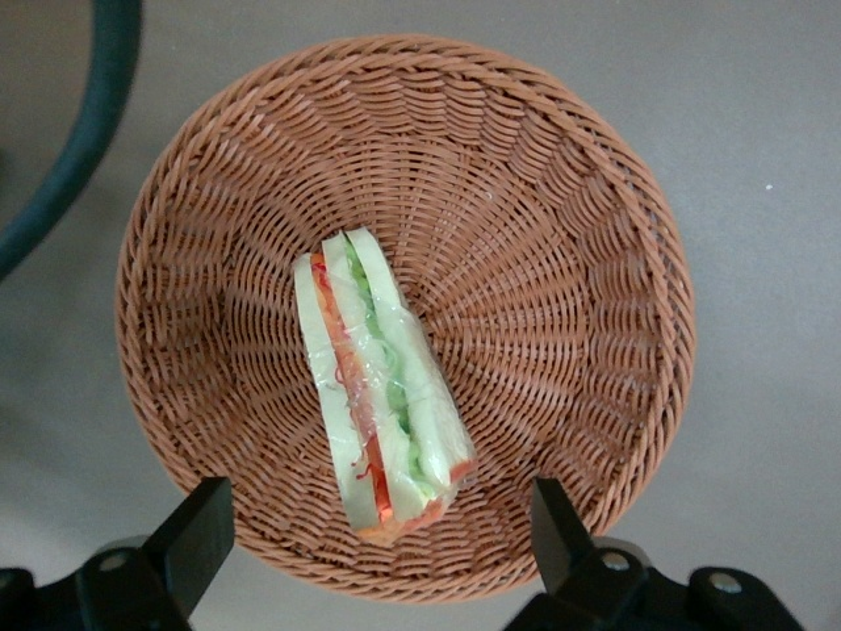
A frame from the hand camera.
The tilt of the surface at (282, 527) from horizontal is 57°.
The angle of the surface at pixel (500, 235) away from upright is 83°.
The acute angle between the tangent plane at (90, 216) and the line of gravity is 90°.
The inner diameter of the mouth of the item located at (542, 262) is 0.27 m.
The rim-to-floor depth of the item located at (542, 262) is 0.04 m.
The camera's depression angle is 77°.
